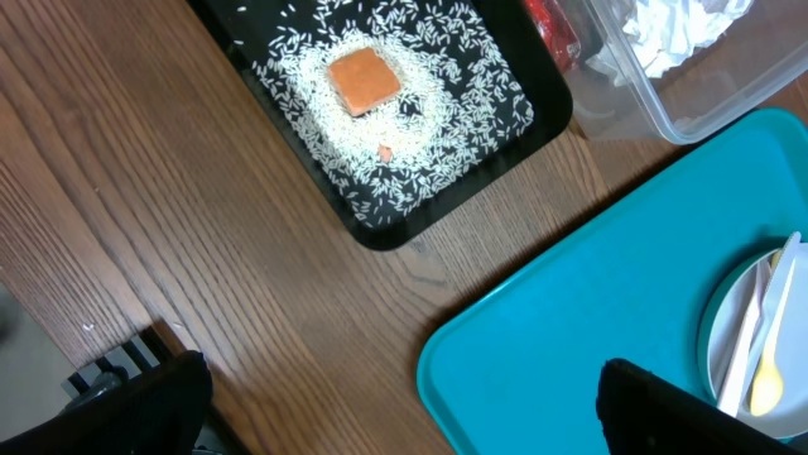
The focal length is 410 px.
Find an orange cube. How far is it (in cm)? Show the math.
Location: (366, 77)
Opposite edges: (349, 53), (378, 104)
Size in the image = sqrt((378 - 349)^2 + (104 - 53)^2) = 59 px
Actual size ≈ 4.0 cm
Depth = focal length * actual size / size in the image = 410 * 4.0 / 59 = 27.8 cm
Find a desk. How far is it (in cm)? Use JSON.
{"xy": [150, 228], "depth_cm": 29.2}
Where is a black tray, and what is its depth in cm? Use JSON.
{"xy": [373, 228], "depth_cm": 31.7}
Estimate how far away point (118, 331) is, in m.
0.295
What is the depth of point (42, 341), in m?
0.287
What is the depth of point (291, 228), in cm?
30.9
